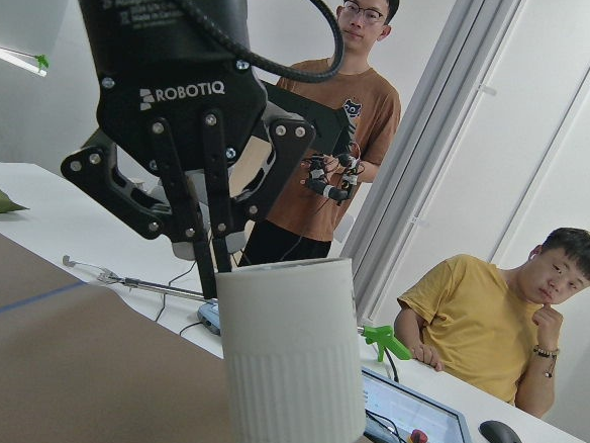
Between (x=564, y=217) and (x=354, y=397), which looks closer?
(x=354, y=397)

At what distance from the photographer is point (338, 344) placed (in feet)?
0.75

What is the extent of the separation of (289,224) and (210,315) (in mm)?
735

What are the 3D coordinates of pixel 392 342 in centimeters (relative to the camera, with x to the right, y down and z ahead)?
(23.9, 29.6, 115.7)

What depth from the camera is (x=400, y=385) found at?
1.05 metres

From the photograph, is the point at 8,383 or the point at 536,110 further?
the point at 536,110

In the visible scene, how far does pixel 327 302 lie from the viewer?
226mm

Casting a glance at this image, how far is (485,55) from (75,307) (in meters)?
0.66

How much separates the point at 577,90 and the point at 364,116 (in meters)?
1.24

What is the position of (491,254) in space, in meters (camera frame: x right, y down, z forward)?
(1.011, 0.169, 2.431)

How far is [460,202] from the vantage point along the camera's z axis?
243.7 cm

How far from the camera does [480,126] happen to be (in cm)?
237.2

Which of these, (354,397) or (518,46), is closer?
(354,397)

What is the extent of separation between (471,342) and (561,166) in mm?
1281

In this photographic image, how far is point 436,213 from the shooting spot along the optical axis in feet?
8.10

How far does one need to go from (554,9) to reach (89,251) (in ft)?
7.66

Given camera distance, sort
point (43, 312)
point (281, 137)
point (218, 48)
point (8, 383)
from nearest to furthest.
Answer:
point (218, 48) < point (281, 137) < point (8, 383) < point (43, 312)

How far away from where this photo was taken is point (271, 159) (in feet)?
0.79

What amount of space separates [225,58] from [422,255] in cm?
243.0

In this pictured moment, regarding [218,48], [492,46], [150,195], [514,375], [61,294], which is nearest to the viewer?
[218,48]

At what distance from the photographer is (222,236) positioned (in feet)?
0.81

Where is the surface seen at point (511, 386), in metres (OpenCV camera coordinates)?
(0.681, 0.519, 1.490)

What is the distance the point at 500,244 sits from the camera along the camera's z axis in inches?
94.73
